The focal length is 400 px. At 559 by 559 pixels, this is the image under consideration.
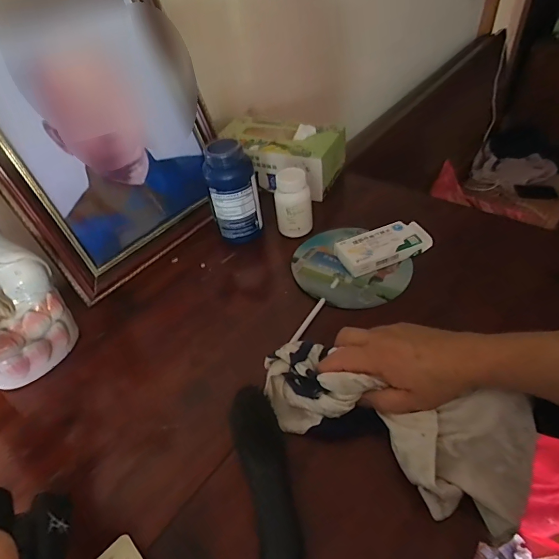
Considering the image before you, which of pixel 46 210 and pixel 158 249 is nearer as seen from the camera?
pixel 46 210

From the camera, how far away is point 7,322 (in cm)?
43.7

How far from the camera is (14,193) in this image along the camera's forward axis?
0.479 metres

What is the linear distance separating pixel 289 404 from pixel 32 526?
0.231m

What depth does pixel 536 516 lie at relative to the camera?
1.082 meters

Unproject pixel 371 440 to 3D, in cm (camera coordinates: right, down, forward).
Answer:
(8.8, 15.4, 38.2)

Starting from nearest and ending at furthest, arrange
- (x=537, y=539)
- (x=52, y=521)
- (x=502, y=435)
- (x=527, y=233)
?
(x=52, y=521) < (x=502, y=435) < (x=527, y=233) < (x=537, y=539)

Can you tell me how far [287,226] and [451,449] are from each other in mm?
379

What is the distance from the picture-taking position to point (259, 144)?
27.49 inches

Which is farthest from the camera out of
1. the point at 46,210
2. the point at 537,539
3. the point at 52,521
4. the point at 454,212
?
the point at 537,539

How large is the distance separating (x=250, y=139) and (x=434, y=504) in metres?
0.610

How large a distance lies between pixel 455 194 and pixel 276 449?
1.575 meters

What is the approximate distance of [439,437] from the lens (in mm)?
354

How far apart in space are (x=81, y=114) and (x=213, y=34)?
0.436 m

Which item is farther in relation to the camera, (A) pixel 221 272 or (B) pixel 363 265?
(A) pixel 221 272

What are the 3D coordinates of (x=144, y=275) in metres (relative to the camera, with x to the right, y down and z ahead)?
(-0.205, -0.006, 0.605)

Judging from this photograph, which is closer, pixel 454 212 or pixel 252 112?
pixel 454 212

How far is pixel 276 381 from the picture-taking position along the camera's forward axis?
0.416m

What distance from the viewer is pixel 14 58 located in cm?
45.7

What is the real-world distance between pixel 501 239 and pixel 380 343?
0.345 m

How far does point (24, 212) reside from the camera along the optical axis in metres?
0.491

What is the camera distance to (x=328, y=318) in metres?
0.508

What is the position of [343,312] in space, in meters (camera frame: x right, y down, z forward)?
(0.083, 0.042, 0.515)
